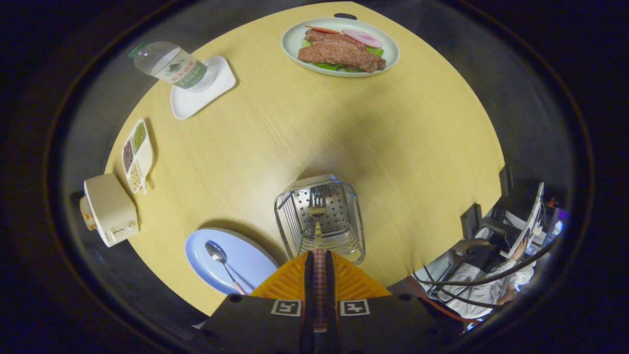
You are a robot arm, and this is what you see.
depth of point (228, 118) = 243 mm
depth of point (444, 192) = 256 mm
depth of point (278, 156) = 252 mm
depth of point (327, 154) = 251 mm
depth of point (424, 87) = 238 mm
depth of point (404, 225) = 262 mm
